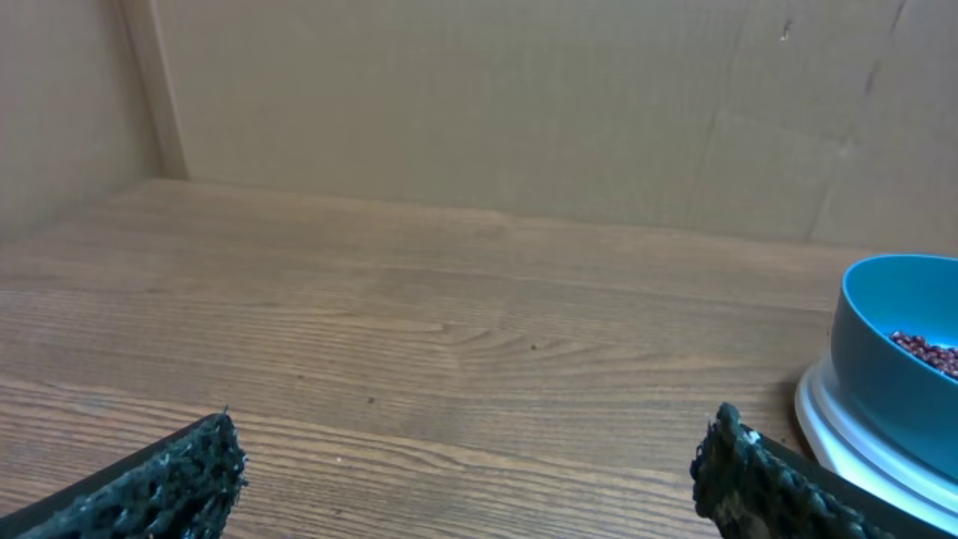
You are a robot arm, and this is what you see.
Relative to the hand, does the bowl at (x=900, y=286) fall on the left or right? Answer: right
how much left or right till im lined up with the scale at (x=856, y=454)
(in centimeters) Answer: right by 21.1cm
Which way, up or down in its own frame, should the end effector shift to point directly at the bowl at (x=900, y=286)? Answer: down
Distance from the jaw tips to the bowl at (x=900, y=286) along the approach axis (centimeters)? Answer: approximately 22.0cm
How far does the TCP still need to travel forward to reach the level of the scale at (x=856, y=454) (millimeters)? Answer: approximately 126mm
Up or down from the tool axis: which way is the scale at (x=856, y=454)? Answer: down
